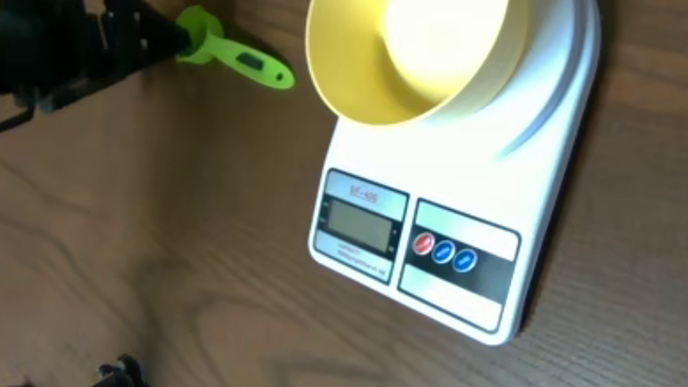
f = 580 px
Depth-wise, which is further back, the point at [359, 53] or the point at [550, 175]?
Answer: point at [359, 53]
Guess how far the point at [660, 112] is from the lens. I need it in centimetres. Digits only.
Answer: 26.1
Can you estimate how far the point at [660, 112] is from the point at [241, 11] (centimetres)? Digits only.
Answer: 35.5
